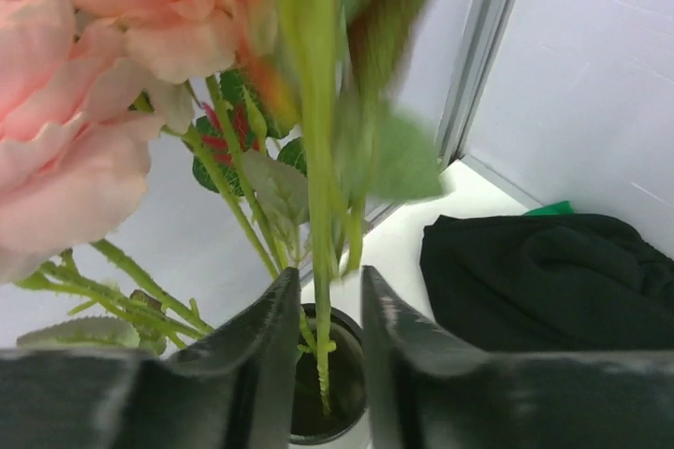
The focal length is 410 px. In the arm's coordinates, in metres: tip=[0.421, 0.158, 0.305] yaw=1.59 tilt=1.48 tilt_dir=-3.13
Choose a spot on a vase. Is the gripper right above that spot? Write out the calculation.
Vase: at (338, 430)
Spot straight below the gripper: (333, 350)
Gap right in the picture: about 0.001 m
Gap up in the picture: about -0.041 m
Picture right, in the arm's axes = (cos(yaw), sin(yaw)) = (cos(1.59), sin(1.59)) = (-0.019, 1.000)
Picture up, in the arm's axes = (-sin(yaw), cos(yaw)) = (-1.000, -0.019)
Move = gap right * picture right + gap up * picture up = 0.001 * (-0.019, 1.000) + (-0.041) * (-1.000, -0.019) = (0.041, 0.002) m
Goal = tip + move = (0.421, 0.158) + (0.041, 0.002) = (0.462, 0.160) m
Distance to move = sqrt(0.041^2 + 0.002^2) = 0.041 m
Lined up (within 0.02 m)? 0.041 >= 0.02, so no
